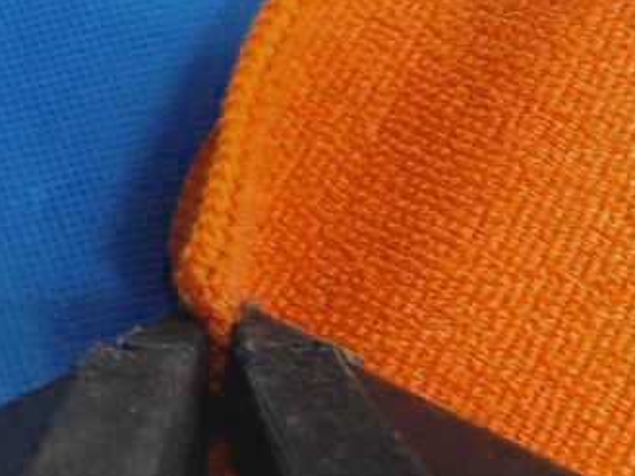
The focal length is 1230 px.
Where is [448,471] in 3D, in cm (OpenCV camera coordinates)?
(1.0, 1.8, 9.8)

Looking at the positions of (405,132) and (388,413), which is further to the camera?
(405,132)

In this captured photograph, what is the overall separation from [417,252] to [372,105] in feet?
0.075

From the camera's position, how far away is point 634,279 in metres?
0.170

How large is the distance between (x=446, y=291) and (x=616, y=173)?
1.18 inches

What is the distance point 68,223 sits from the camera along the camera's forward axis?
0.555 feet

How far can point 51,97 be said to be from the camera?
17.5cm

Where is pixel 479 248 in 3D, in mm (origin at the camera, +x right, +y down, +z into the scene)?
(22, 1, 169)

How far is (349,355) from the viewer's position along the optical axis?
162mm

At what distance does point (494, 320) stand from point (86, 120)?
6.3cm

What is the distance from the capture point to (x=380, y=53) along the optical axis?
180mm

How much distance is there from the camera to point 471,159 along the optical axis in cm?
17.4

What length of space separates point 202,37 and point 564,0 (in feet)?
0.173

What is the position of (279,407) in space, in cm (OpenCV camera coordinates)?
(-0.4, 1.6, 11.8)

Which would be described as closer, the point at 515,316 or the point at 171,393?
the point at 171,393

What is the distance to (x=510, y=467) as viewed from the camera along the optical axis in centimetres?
9.9

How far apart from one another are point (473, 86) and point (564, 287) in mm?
32

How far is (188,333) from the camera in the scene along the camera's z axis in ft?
0.459

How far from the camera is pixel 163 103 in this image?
17.7cm

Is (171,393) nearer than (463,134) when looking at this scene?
Yes
